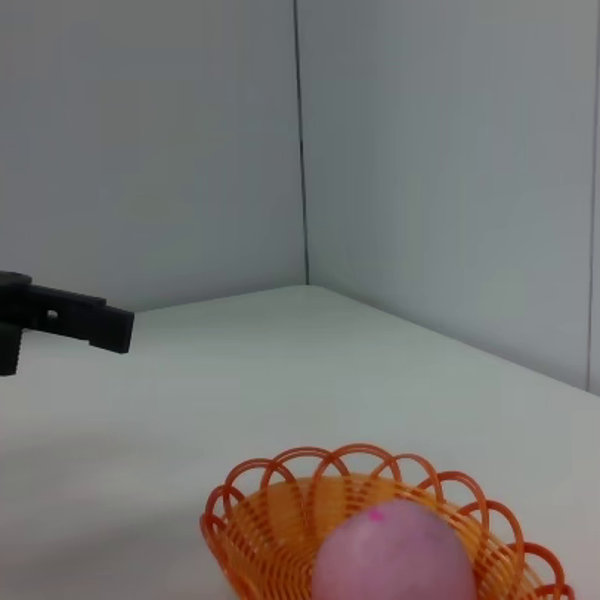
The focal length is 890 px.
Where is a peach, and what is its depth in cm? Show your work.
Location: (395, 553)
Edges: (319, 549), (464, 549)
Size in the image = 464 - 319 = 145 px
Real size ≈ 5.7 cm
Depth = focal length · real size / size in the image = 890 · 5.7 / 145 = 35.0 cm
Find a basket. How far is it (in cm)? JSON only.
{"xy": [260, 497], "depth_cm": 43.6}
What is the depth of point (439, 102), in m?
0.735
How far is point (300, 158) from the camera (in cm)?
95.0
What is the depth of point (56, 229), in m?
0.847
